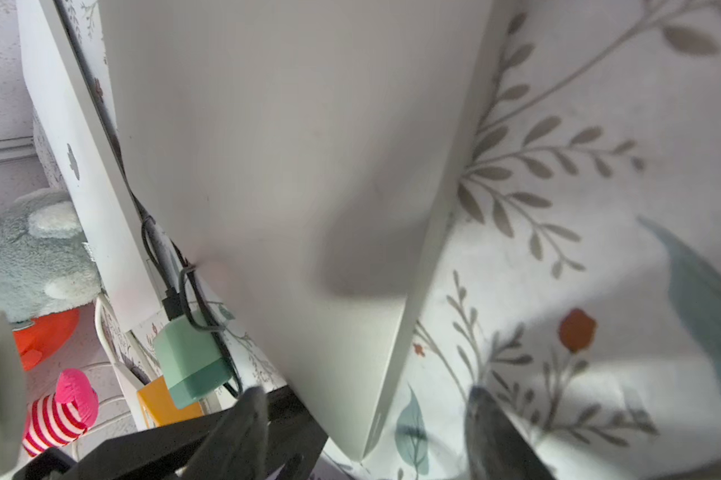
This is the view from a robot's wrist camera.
How much more forward travel do the fingers need to be level with the green charger at pixel (197, 371)?
Answer:
4 inches
Is the green charger at pixel (197, 371) rightward of where the gripper currently is? Yes or no?
Answer:
no
